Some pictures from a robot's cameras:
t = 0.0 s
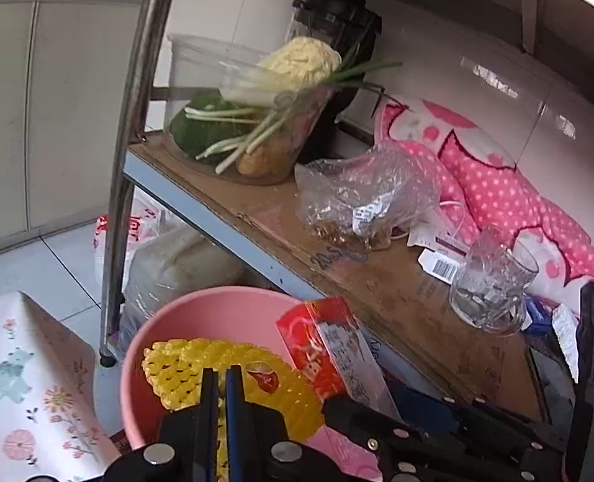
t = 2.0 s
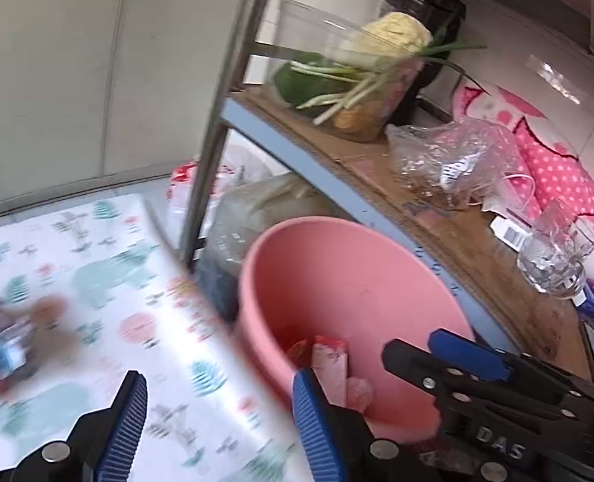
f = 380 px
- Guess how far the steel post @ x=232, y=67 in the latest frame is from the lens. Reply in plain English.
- The steel post @ x=232, y=67 in the latest frame sits about 51.6 centimeters away.
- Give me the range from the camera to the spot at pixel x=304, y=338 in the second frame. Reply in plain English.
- It's 45.4 centimeters away.
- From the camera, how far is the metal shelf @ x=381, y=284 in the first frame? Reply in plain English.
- 39.0 centimeters, roughly.
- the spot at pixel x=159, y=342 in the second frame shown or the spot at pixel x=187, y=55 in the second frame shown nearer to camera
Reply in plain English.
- The spot at pixel x=159, y=342 in the second frame shown.
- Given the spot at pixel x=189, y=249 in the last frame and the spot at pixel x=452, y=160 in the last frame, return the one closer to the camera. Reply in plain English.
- The spot at pixel x=452, y=160 in the last frame is closest.
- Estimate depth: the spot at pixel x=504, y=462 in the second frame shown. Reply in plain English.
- I'd say 11.4 centimeters.
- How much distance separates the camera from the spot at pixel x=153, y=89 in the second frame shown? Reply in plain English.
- About 93.9 centimeters from the camera.
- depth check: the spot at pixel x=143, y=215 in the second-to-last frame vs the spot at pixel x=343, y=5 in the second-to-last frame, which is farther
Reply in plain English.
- Probably the spot at pixel x=143, y=215 in the second-to-last frame.
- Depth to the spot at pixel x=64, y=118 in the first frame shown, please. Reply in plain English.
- Estimated at 80.6 centimeters.
